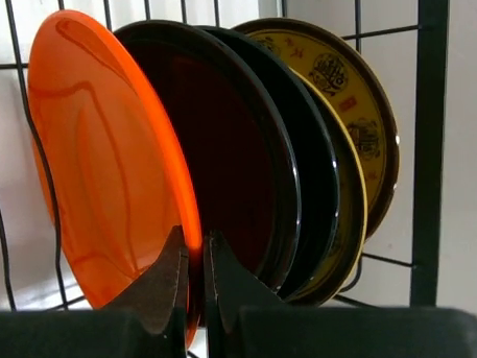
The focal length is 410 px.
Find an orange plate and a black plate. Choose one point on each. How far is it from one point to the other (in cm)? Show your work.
Orange plate: pixel (115, 156), depth ≈ 17.4 cm
Black plate: pixel (225, 119), depth ≈ 16.4 cm
Offset in the image plane ≈ 4.8 cm
Depth offset = 17.4 - 16.4 = 1.0 cm
Distance = √(offset in the image plane² + depth offset²) = √(4.8² + 1.0²) = 4.9 cm
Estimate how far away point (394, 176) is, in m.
0.20
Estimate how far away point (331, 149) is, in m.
0.16
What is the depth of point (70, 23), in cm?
15.2
